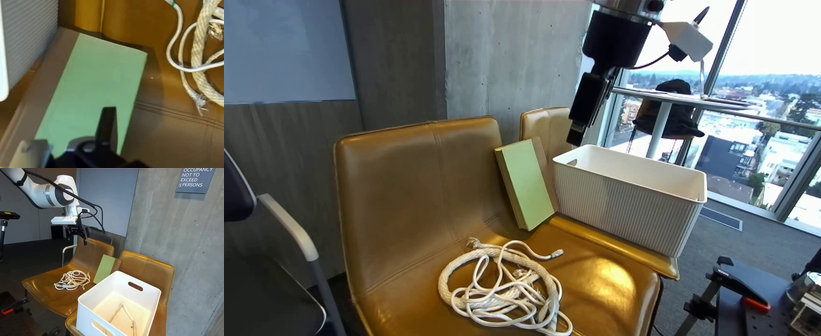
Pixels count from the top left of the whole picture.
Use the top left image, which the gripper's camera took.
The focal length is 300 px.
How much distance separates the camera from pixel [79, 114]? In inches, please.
16.1 inches from the camera.
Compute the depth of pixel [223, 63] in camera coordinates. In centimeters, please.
That's 44.4 centimeters.
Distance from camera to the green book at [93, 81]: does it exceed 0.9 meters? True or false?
false
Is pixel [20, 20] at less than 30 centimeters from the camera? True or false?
false
